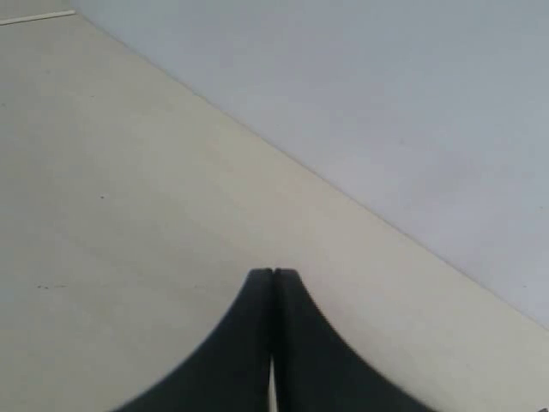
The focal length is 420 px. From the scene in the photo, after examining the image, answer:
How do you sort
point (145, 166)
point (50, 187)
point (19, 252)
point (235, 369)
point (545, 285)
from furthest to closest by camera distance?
point (545, 285) → point (145, 166) → point (50, 187) → point (19, 252) → point (235, 369)

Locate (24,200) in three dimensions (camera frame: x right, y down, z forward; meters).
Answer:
(-0.197, 0.011, 0.338)

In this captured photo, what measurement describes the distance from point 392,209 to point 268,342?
0.63m

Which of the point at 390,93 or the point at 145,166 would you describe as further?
the point at 390,93

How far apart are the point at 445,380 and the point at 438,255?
0.899 ft

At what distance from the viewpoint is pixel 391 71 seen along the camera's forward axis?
57.3cm

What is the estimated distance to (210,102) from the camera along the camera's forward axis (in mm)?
663

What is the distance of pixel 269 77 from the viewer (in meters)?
0.62

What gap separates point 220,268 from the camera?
1.315 ft

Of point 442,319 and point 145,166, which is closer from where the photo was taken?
point 145,166

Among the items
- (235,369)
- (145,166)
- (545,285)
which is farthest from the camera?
(545,285)

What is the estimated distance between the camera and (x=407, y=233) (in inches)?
27.57

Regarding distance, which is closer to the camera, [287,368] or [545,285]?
[287,368]

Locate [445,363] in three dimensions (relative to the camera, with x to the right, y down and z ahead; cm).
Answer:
(19.8, 20.3, 49.0)

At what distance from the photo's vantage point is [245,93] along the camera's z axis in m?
0.64

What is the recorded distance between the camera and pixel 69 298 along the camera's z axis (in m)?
0.30

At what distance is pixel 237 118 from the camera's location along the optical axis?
66.6 centimetres

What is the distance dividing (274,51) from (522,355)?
559 mm

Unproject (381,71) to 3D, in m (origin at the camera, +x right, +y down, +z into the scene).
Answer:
(0.147, -0.157, 0.576)

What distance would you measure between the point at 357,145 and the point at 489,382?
350 mm

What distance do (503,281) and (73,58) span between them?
0.73 m

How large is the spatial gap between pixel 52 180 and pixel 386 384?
368mm

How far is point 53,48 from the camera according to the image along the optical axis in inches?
20.84
